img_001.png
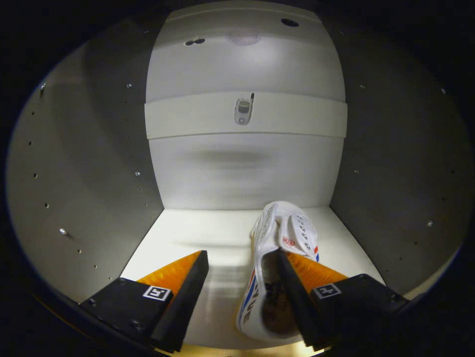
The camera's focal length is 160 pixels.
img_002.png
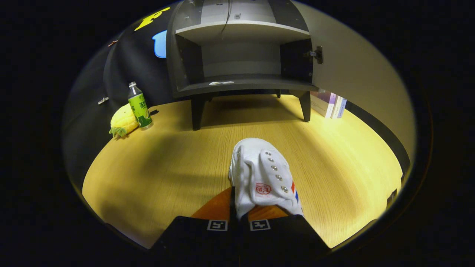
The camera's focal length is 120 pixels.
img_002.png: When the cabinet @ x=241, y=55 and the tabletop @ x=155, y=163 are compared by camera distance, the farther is the cabinet.
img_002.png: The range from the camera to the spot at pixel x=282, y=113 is 14.7 in.
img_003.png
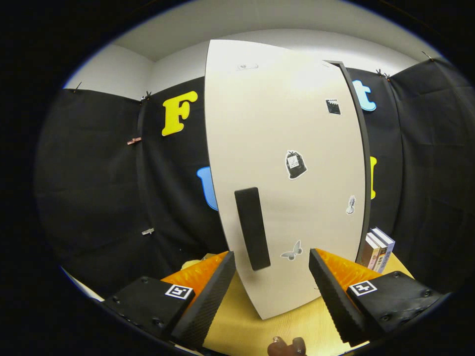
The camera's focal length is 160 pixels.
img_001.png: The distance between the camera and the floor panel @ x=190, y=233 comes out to 9.1 in.
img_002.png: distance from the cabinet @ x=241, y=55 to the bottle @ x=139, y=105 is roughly 17.7 in
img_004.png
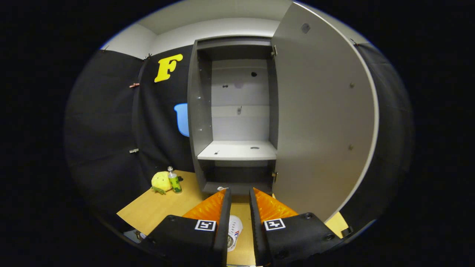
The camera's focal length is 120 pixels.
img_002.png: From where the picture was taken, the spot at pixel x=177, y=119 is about 15.2 in away.
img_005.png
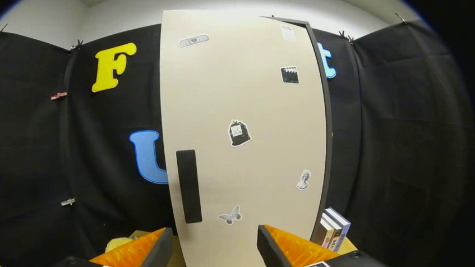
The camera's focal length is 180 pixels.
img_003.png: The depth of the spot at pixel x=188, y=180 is 35.4 in.
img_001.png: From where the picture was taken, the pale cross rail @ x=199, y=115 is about 9.3 in away.
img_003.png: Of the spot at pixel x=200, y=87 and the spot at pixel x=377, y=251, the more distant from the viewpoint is the spot at pixel x=200, y=87.
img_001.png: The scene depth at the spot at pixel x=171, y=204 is 12.1 in.
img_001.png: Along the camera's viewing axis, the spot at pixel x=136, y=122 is 8.4 in out.
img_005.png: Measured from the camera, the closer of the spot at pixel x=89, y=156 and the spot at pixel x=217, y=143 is the spot at pixel x=217, y=143.
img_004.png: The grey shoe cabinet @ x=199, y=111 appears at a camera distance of 19.3 in.
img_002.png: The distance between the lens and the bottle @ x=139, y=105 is 11.4 in.
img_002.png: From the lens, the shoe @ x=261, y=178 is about 4.5 in away.
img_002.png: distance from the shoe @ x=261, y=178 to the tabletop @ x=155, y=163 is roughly 9.1 in
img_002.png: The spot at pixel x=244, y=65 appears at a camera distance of 16.7 in.
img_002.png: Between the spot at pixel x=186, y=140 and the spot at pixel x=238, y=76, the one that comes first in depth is the spot at pixel x=186, y=140.
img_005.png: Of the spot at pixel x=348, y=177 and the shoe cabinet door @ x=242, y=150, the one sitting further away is the spot at pixel x=348, y=177.
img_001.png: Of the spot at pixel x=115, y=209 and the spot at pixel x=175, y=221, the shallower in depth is the spot at pixel x=115, y=209.
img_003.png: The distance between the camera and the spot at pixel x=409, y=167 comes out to 21.7 in.
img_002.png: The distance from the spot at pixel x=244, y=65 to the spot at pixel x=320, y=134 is 16.6 in.
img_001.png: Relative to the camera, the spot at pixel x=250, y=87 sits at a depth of 8.4 in.
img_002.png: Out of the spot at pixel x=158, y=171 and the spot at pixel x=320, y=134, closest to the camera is the spot at pixel x=158, y=171.
